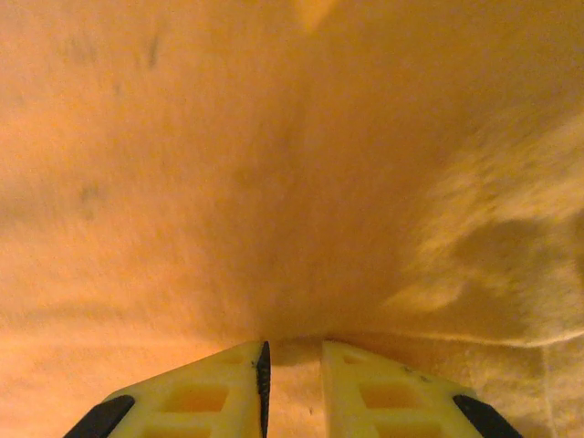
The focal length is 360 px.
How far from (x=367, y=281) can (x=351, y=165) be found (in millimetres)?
27

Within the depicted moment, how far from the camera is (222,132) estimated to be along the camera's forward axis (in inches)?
3.32

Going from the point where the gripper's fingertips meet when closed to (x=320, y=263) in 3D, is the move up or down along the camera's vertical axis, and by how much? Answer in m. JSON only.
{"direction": "up", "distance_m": 0.026}

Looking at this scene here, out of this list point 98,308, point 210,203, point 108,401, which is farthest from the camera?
point 98,308

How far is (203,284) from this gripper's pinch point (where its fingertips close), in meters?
0.031

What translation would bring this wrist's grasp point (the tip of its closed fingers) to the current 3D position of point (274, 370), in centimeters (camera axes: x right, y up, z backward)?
(-0.6, -0.5, -0.6)

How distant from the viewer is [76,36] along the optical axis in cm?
8.6

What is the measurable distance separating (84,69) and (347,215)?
7.5 centimetres

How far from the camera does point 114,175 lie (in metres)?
0.096

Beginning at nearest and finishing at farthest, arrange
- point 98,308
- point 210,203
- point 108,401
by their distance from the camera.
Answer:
point 108,401, point 210,203, point 98,308

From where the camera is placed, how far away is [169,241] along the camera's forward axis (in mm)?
97

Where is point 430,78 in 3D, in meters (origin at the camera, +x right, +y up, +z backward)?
(0.026, 0.027, -0.068)

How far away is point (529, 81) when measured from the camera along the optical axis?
64mm

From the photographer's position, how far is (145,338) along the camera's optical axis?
0.110 metres

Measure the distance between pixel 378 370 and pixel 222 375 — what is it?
0.104 feet

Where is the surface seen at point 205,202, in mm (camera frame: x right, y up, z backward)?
(-22, 5, -90)

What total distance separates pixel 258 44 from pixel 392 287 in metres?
0.061

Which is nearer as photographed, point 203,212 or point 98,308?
point 203,212

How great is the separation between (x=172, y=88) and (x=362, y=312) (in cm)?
7.0

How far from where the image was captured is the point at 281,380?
0.327ft

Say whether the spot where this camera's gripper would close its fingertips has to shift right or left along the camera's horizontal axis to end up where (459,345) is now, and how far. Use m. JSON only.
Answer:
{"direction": "right", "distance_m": 0.038}

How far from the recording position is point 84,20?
8.6cm

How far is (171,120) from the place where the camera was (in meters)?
0.087

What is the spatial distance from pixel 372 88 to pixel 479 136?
23 millimetres

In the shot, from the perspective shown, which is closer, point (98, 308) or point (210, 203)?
point (210, 203)

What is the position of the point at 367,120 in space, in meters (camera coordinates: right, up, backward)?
(0.015, 0.021, -0.073)

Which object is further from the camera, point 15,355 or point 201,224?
point 15,355
